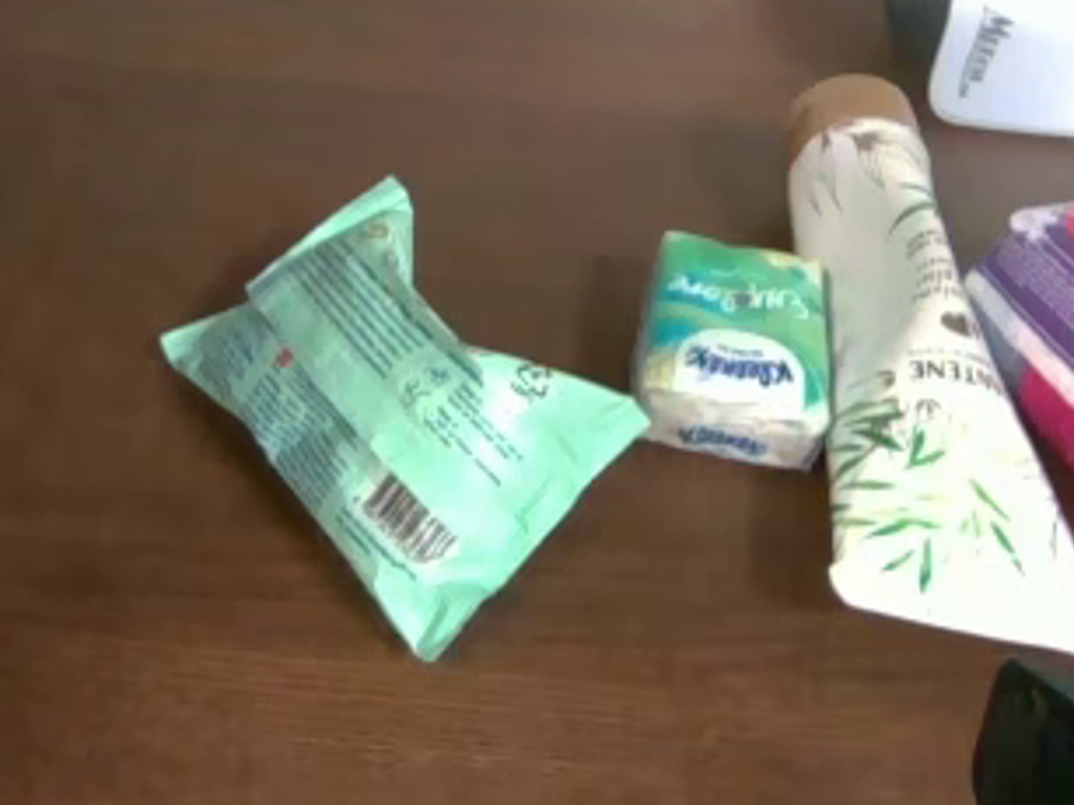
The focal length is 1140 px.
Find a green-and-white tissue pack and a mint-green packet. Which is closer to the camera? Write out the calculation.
Green-and-white tissue pack: pixel (736, 351), depth ≈ 32.4 cm
Mint-green packet: pixel (397, 411), depth ≈ 27.9 cm
Comparison: 27.9 < 32.4
Closer: mint-green packet
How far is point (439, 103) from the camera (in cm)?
47.5
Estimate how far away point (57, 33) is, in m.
0.492
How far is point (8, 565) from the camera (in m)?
0.283
